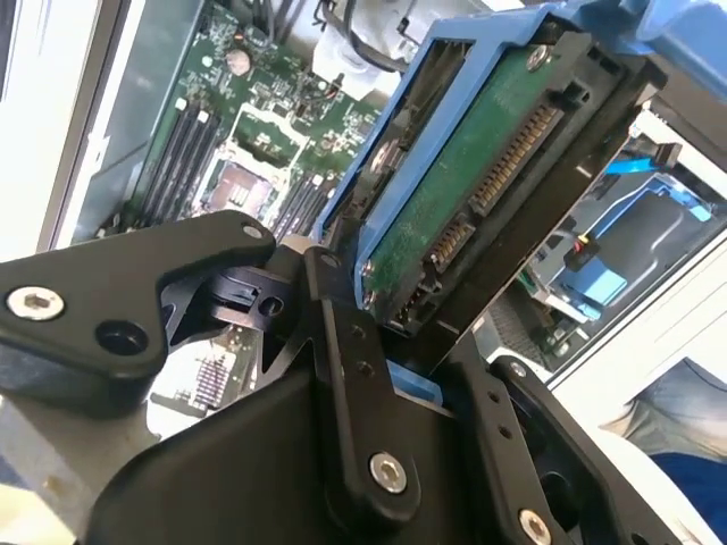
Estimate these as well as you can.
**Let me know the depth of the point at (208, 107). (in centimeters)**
About 41.8 cm

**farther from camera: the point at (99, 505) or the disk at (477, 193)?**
The disk at (477, 193)

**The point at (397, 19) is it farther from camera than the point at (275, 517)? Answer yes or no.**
Yes

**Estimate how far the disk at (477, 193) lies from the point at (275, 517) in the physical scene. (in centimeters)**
About 7.2 cm

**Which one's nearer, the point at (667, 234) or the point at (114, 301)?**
The point at (114, 301)

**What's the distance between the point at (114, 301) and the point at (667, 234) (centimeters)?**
About 41.5 cm

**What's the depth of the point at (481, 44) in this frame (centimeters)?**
About 11.8 cm

